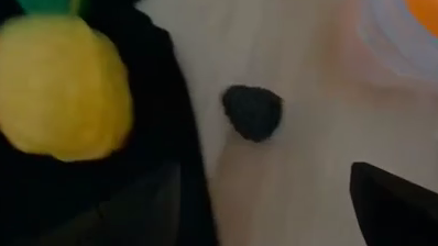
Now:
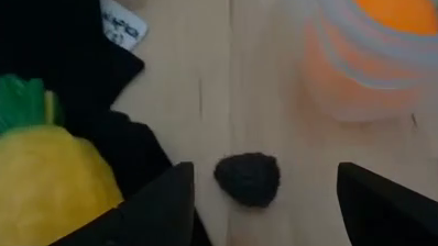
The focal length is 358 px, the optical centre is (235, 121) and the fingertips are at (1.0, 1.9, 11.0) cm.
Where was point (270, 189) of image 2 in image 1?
[269, 127]
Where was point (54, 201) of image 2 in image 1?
[66, 94]
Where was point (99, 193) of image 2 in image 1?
[108, 95]
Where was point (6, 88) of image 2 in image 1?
out of view
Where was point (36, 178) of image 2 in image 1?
[53, 69]
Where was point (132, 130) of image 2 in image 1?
[152, 34]
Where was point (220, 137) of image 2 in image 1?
[236, 62]
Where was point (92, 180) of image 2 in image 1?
[103, 82]
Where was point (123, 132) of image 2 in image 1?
[143, 33]
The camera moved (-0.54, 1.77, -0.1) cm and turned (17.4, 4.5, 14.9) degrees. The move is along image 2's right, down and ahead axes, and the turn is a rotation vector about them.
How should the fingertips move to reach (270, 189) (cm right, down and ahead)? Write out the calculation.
In image 1: (269, 127)
Lens distortion: small
Corrected for the turn = (269, 127) rotated by (-17.4, -4.5, -14.9) degrees = (257, 232)
Disparity in y = 232 - 189 = 43 px
Pixels from centre = 232 - 121 = 111 px
Depth = (focal length * move down - pixels from centre * move ahead) / disparity = (358 * 1.77 - 111 * (-0.1)) / 43 = (633.66 - (-11.1)) / 43 = 644.76 / 43 = 15.0 cm
Right of the camera = (x - centre x) * depth / focal length = (270 - 235) * 15.0 / 358 = 1.5 cm
Down from the camera = (y - centre y) * depth / focal length = (189 - 121) * 15.0 / 358 = 2.8 cm
From the fingertips = (right, down, depth) - fingertips = (1.5, 2.8, 15.0) - (1.0, 1.9, 11.0) = (0.5, 0.9, 4.0) cm
Between the fingers? no
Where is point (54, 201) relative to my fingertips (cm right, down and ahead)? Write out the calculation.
In image 1: (66, 94)
Lens distortion: small
Corrected for the turn = (66, 94) rotated by (-17.4, -4.5, -14.9) degrees = (35, 257)
Disparity in y = 257 - 201 = 56 px
Pixels from centre = 257 - 121 = 136 px
Depth = (focal length * move down - pixels from centre * move ahead) / disparity = (358 * 1.77 - 136 * (-0.1)) / 56 = (633.66 - (-13.6)) / 56 = 647.26 / 56 = 11.6 cm
Right of the camera = (x - centre x) * depth / focal length = (54 - 235) * 11.6 / 358 = -5.9 cm
Down from the camera = (y - centre y) * depth / focal length = (201 - 121) * 11.6 / 358 = 2.6 cm
From the fingertips = (right, down, depth) - fingertips = (-5.9, 2.6, 11.6) - (1.0, 1.9, 11.0) = (-6.9, 0.7, 0.6) cm
Between the fingers? no
